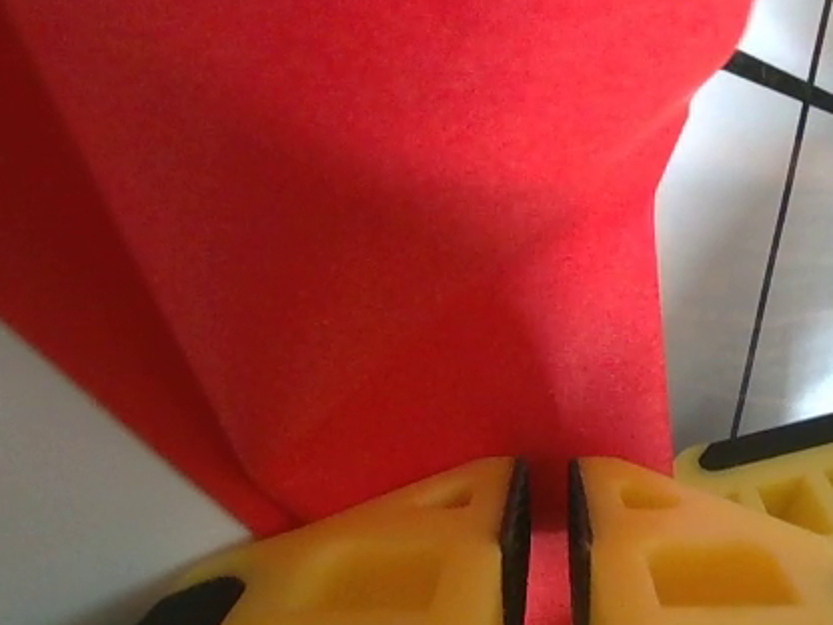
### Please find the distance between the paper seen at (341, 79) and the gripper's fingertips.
roughly 0.056 m

